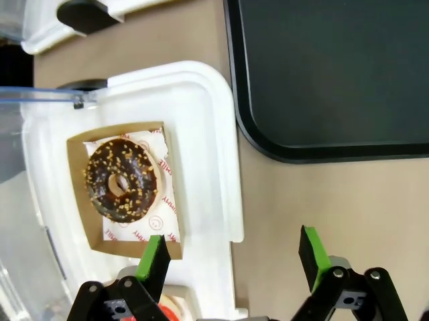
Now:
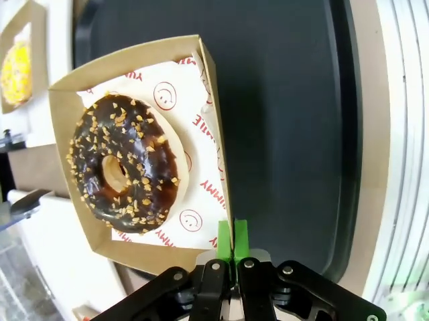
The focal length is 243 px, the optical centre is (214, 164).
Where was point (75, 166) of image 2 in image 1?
moved
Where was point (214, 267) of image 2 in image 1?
on the gripper
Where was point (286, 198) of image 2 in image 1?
[410, 50]
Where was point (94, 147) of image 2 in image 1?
moved
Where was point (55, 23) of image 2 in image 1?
out of view
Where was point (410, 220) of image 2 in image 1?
out of view
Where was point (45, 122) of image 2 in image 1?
out of view
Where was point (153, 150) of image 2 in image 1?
moved
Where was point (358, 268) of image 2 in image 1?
out of view
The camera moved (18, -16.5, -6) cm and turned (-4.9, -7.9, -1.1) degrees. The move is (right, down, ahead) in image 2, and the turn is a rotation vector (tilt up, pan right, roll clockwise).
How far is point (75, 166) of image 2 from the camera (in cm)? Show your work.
Same point in image 1: it moved, so can't triangulate
Estimated depth ≈ 14.5 cm
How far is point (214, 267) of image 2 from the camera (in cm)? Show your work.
Same point in image 1: it moves with the camera, so can't triangulate
Estimated depth ≈ 9.8 cm
